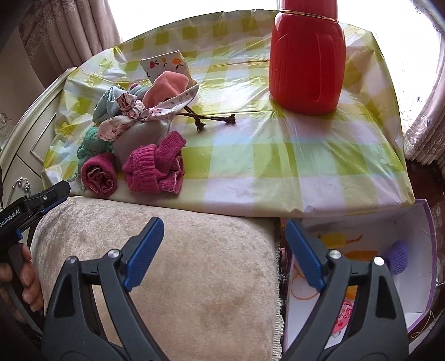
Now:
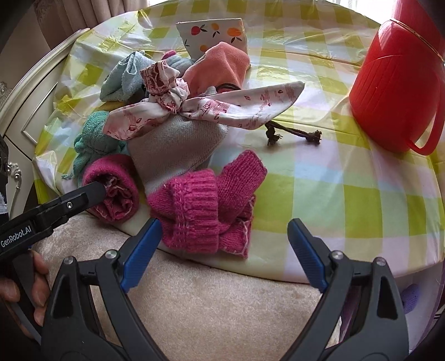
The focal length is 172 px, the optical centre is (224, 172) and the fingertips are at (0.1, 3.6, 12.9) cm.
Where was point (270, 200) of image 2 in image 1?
[196, 161]
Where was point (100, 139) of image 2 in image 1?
[95, 143]
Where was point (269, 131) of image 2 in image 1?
[197, 121]
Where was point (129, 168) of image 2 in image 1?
[110, 159]
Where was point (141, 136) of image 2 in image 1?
[119, 137]
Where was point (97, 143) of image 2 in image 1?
[93, 146]
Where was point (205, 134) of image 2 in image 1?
[153, 128]
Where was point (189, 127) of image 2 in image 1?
[145, 126]
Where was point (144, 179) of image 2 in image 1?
[122, 163]
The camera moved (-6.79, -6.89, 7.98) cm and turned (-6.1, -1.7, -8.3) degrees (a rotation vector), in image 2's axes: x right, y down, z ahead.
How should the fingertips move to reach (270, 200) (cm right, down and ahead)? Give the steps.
Same point in image 1: (196, 161)
Lens distortion: small
Corrected for the turn = (196, 161) rotated by (6.1, 1.7, 8.3) degrees = (204, 139)
Shift in x = 204 − 270 = -66 px
Pixels from centre = 204 − 224 = -20 px
Depth = (focal length × move right − pixels from centre × move ahead) ÷ shift = (172 × (-6.79) − (-20) × 7.98) ÷ (-66) = (-1167.88 − (-159.6)) ÷ (-66) = -1008.28 ÷ (-66) = 15.3 cm
Right of the camera = (x − centre x) × depth ÷ focal length = (270 − 224) × 15.3 ÷ 172 = 4.1 cm
Down from the camera = (y − centre y) × depth ÷ focal length = (200 − 172) × 15.3 ÷ 172 = 2.5 cm
From the fingertips = (right, down, depth) − fingertips = (4.1, 2.5, 15.3) − (0.1, 3.6, 12.9) = (4.0, -1.1, 2.4) cm
If I closed now, would that point be between the fingertips? no
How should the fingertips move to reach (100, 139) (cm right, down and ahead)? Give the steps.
Same point in image 1: (95, 143)
Lens distortion: too large to triangulate
Depth by eye ≈ 14.8 cm
Right of the camera ≈ -13.5 cm
Down from the camera ≈ -3.6 cm
From the fingertips = (right, down, depth) − fingertips = (-13.5, -3.6, 14.8) − (0.1, 3.6, 12.9) = (-13.6, -7.2, 1.9) cm
If I closed now, would that point be between the fingertips? no
